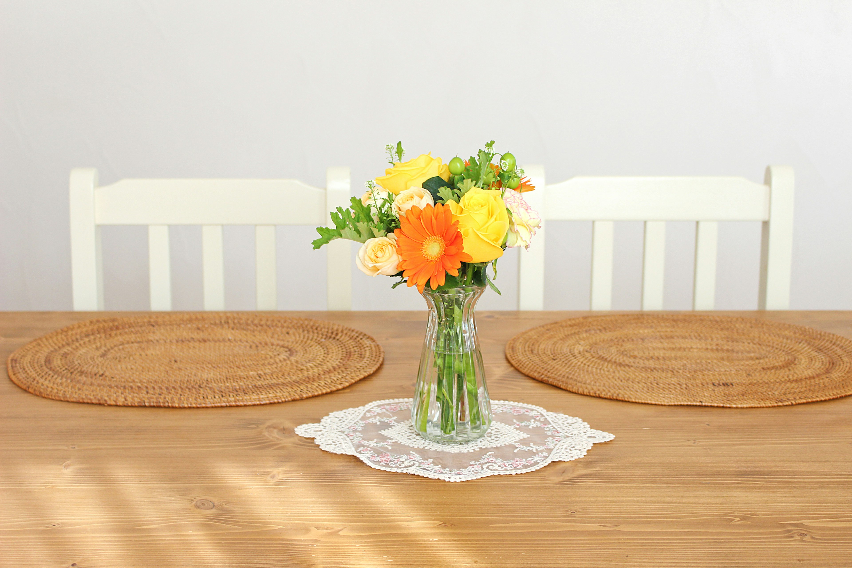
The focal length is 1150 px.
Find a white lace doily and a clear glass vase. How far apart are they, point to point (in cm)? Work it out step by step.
White lace doily: pixel (454, 462), depth ≈ 109.4 cm
Clear glass vase: pixel (451, 371), depth ≈ 111.7 cm
Offset in the image plane ≈ 8.5 cm
Depth offset = 111.7 − 109.4 = 2.3 cm
Distance = √(offset in the image plane² + depth offset²) = √(8.5² + 2.3²) = 8.8 cm
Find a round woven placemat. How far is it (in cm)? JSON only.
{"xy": [193, 359], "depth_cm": 138.5}
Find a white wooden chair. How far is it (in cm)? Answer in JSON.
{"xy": [210, 216], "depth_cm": 177.6}
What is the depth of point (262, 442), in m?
1.147
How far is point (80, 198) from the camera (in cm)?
176.1
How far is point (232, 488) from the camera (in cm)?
105.5
